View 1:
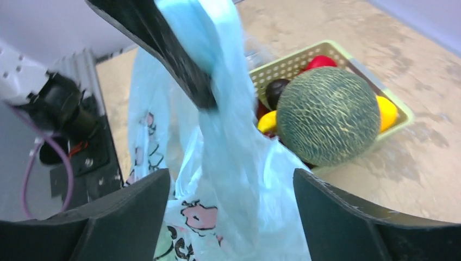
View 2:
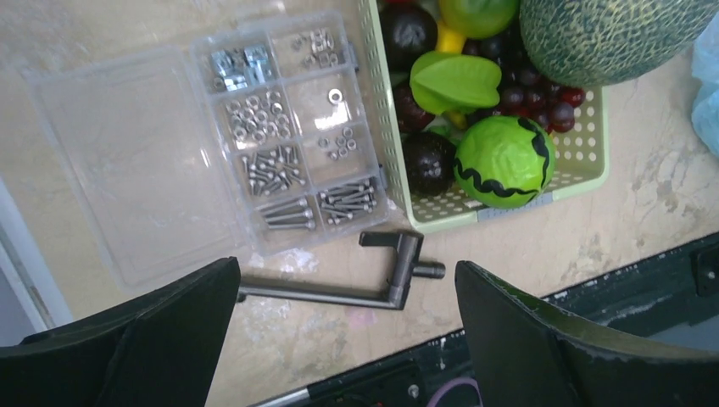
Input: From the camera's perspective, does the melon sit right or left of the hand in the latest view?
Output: right
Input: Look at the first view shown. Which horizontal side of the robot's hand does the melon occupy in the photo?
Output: right
